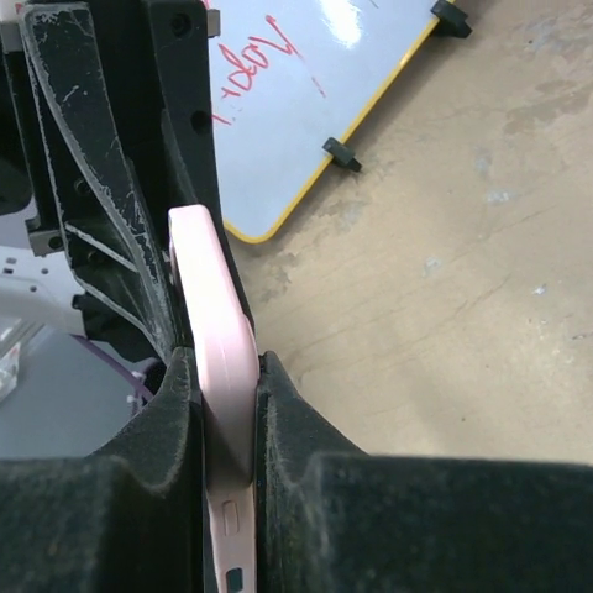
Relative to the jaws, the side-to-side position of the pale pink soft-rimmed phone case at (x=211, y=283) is 0.5 cm to the left.
